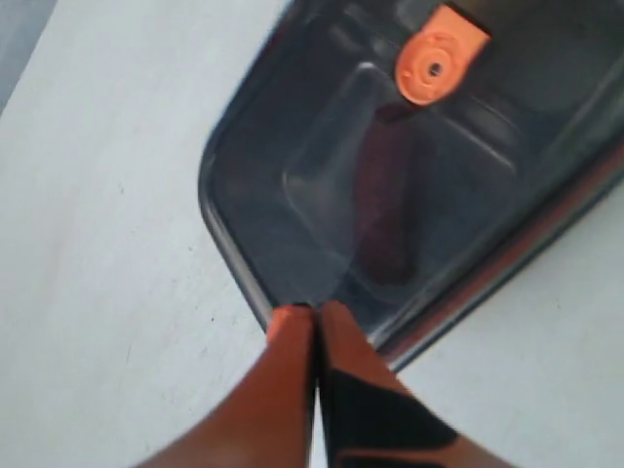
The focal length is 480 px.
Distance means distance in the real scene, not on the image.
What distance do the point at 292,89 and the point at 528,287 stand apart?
16.3 centimetres

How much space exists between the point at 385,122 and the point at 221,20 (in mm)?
175

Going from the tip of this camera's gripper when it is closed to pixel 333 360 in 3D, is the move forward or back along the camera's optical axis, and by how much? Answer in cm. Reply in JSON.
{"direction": "back", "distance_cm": 3.2}

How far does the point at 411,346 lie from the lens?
0.599 feet

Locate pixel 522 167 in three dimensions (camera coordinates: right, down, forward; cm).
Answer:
(10.2, -2.2, 23.4)

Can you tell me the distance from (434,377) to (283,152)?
158 millimetres

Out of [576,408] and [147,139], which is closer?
[576,408]

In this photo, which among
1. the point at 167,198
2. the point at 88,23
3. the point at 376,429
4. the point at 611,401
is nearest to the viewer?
the point at 376,429

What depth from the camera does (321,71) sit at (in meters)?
0.282

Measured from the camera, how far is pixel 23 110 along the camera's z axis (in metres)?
0.500

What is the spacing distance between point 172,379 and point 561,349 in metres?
0.251

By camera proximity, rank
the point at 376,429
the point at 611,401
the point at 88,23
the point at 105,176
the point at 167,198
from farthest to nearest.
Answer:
the point at 88,23
the point at 105,176
the point at 167,198
the point at 611,401
the point at 376,429

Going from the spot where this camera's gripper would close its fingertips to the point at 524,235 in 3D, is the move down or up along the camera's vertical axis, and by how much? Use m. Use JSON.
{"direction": "up", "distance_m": 0.024}

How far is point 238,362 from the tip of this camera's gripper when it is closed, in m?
0.210

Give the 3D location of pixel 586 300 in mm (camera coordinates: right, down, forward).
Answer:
(122, 39, 215)

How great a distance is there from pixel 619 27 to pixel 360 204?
144 mm

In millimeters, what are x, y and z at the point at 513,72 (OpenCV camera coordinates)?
(97, -67, 231)

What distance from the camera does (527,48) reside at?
22.7 cm

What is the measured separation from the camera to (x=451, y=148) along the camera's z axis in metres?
0.253

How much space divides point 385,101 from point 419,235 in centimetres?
8.0

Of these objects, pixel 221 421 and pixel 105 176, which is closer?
pixel 221 421

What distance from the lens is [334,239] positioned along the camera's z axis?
0.931 ft

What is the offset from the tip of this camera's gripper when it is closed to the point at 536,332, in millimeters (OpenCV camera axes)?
(103, 24, 104)

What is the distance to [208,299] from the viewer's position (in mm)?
334

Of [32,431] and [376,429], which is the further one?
[32,431]

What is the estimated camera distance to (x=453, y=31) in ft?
0.610

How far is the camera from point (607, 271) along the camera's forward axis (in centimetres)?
21.2
